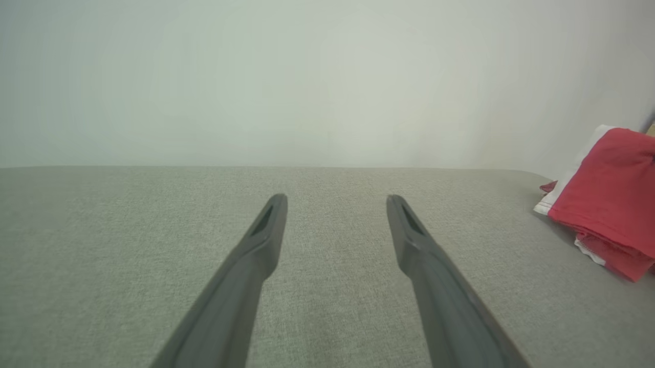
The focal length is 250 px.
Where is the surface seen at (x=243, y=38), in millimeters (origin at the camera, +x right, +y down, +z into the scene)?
(-148, -273, 424)

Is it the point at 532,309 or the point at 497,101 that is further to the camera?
the point at 497,101

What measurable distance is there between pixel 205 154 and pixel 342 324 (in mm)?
459

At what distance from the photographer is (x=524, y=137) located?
748mm

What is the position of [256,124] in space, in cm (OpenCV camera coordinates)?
(-14.8, -14.2, 50.5)

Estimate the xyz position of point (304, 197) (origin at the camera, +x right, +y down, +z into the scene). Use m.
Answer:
(-0.029, 0.003, 0.298)

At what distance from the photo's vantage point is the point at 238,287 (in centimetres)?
6.7

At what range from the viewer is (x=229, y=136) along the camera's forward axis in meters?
0.501

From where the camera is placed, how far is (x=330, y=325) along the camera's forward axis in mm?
166

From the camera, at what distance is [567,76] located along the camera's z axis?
2.215 feet

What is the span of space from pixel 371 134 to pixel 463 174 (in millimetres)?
228

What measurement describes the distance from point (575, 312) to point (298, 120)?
501 mm

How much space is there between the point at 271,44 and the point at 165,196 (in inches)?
13.25

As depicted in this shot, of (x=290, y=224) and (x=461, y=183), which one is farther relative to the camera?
(x=461, y=183)

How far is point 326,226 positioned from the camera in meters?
0.253

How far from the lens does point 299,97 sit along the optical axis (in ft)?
1.652

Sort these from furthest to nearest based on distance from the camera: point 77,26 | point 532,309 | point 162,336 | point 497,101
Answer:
1. point 497,101
2. point 77,26
3. point 532,309
4. point 162,336

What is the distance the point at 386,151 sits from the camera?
2.062 feet

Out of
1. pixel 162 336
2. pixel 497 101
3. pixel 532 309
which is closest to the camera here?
pixel 162 336

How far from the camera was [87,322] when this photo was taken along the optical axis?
5.61 inches

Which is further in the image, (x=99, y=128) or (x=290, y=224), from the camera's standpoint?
(x=99, y=128)

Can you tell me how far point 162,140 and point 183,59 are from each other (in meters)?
0.157

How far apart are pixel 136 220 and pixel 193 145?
0.309 m
